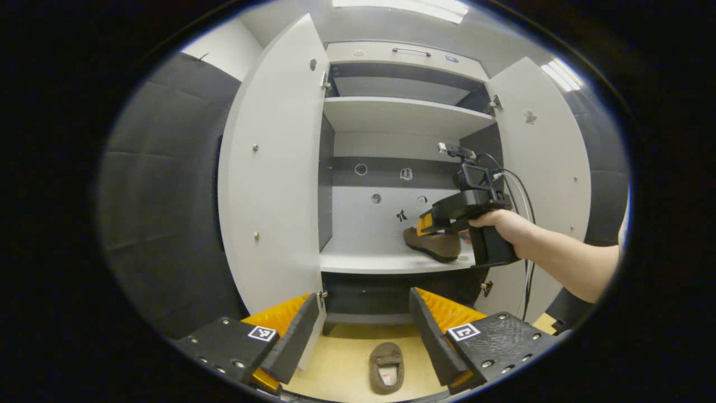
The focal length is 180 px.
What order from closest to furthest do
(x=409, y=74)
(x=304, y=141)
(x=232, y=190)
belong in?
(x=232, y=190)
(x=304, y=141)
(x=409, y=74)

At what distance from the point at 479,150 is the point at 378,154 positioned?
0.349m

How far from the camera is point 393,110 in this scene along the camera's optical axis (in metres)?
0.426

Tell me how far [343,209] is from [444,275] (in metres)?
0.507

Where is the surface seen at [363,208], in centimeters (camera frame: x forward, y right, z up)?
(62.5, 1.5, -2.6)

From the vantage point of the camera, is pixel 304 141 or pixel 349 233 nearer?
pixel 304 141

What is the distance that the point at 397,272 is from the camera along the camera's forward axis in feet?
1.231

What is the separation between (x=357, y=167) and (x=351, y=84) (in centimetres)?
36.7

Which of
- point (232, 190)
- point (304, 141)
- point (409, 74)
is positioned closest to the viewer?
point (232, 190)

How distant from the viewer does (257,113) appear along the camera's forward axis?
0.486 ft

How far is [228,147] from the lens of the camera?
0.120m

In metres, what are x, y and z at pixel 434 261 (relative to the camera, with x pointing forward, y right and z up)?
(0.403, 0.193, -0.173)

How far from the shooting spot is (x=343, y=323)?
37.3 centimetres

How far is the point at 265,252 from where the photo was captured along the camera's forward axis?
184mm

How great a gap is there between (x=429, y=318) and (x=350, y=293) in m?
0.514

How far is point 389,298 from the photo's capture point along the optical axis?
0.498 meters

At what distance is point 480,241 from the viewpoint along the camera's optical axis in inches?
10.15

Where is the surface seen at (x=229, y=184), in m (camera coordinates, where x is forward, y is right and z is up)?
(0.126, -0.115, 0.018)

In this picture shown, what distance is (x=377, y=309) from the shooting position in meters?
0.435

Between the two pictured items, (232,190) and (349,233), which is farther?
(349,233)

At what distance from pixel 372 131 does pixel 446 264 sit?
1.768 feet

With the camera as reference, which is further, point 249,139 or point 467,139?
point 467,139

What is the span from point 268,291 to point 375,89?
2.451 feet
